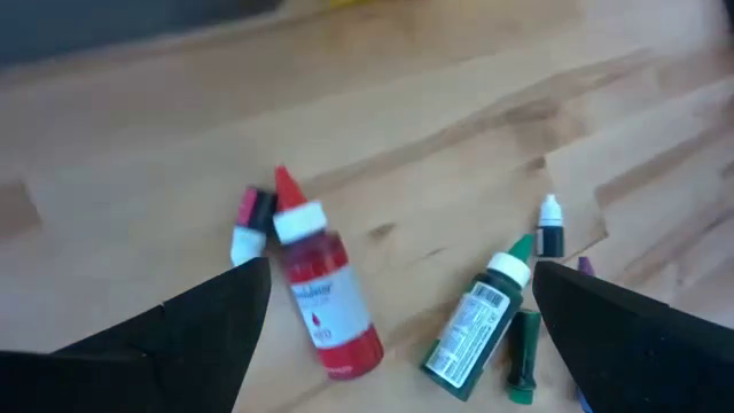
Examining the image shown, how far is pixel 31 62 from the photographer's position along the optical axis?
0.18 m

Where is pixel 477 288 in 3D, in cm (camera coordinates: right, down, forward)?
(7.0, 5.1, 24.1)

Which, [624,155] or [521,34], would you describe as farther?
[624,155]

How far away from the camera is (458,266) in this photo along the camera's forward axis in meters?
0.26

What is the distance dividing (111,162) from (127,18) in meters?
0.07

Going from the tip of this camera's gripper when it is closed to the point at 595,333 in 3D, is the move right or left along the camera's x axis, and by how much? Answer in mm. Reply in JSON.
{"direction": "right", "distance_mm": 40}

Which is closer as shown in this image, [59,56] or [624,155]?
[59,56]

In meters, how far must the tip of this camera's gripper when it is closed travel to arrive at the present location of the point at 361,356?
0.11

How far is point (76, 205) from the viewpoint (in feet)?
0.60

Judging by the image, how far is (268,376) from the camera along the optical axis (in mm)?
211

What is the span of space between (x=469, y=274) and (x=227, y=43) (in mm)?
215

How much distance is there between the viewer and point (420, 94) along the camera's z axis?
0.26 meters

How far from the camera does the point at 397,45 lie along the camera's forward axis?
0.25m

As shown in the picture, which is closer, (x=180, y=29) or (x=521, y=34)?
(x=180, y=29)

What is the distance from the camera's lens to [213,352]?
7.6 cm

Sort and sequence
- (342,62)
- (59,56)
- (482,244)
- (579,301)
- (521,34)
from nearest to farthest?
(579,301)
(59,56)
(342,62)
(482,244)
(521,34)

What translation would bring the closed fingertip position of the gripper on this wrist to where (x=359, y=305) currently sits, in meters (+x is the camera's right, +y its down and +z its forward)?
(-0.016, 0.033, 0.091)

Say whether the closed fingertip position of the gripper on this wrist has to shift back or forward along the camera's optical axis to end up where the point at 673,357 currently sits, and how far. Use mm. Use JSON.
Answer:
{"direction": "back", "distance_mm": 46}

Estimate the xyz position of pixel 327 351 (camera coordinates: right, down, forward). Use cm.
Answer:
(-2.3, 7.5, 19.6)

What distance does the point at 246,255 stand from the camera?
197 millimetres

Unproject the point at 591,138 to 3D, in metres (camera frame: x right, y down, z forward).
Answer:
(0.190, -0.062, 0.318)

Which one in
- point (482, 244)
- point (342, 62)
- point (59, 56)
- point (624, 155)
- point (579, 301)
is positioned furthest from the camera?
point (624, 155)

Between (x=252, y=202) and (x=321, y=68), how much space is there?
0.10 metres

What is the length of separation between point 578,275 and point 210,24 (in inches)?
8.59

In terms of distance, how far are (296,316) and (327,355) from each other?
0.108 ft

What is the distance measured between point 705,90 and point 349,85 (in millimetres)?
396

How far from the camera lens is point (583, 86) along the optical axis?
0.32m
